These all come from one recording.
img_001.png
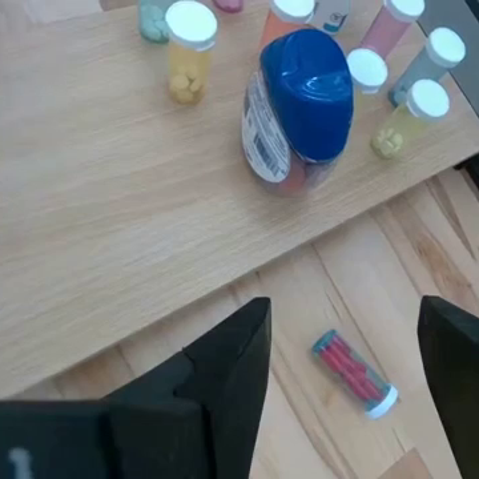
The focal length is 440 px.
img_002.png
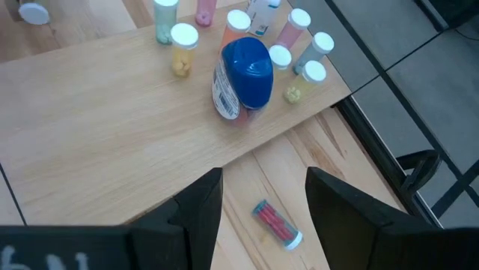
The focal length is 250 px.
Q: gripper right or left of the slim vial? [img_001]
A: left
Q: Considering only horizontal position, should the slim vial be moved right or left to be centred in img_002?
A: left
